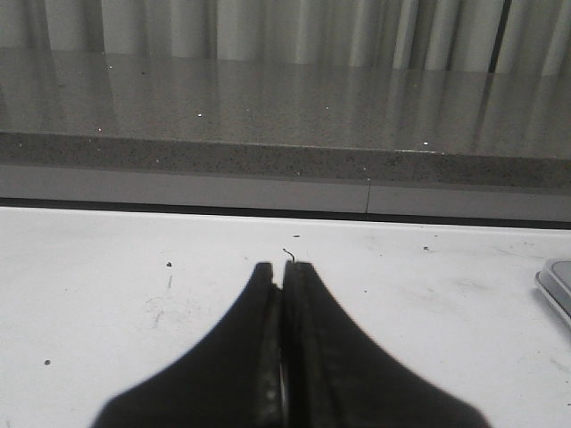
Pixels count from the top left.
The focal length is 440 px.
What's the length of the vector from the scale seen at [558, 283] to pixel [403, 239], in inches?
6.4 inches
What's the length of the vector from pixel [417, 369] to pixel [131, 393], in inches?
12.5 inches
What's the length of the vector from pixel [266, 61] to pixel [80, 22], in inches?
18.0 inches
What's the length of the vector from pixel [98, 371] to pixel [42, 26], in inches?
41.2 inches
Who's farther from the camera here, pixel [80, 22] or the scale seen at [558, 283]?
pixel [80, 22]
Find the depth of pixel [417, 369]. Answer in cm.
33.5 centimeters
